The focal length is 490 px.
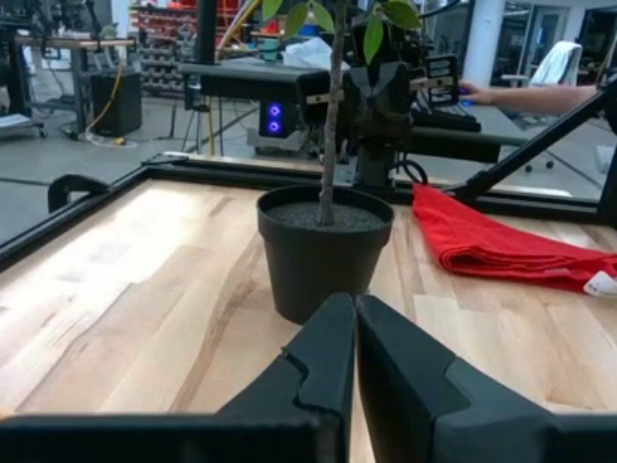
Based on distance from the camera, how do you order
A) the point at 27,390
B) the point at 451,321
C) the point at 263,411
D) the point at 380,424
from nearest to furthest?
1. the point at 263,411
2. the point at 380,424
3. the point at 27,390
4. the point at 451,321

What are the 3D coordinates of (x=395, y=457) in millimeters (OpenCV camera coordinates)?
(13, 35, 74)

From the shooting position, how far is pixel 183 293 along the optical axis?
52.2cm

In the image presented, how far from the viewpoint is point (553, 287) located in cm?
58.9

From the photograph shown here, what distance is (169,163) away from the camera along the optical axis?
3.022 feet

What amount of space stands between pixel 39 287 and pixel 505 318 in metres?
0.499

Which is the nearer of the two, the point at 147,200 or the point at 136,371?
the point at 136,371

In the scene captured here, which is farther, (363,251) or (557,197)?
(557,197)

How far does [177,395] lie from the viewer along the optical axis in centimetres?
37.8

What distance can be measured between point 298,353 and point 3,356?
42.9 cm

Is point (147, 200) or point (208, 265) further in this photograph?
point (147, 200)

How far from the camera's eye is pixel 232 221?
28.23 inches

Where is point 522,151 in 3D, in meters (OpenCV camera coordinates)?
(0.366, -0.137, 0.824)

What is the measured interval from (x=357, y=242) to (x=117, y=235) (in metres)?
0.374

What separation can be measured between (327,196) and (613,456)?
0.429 metres

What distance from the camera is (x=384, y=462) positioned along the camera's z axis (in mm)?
80

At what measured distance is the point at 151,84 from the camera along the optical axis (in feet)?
15.584

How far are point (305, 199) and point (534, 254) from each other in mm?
327

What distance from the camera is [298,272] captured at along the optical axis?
0.438m

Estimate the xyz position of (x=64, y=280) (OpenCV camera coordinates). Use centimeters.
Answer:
(-26.6, 5.3, 52.8)

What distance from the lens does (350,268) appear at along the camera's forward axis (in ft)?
1.420

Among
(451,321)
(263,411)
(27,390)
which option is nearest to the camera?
(263,411)

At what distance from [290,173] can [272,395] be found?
86.3 cm
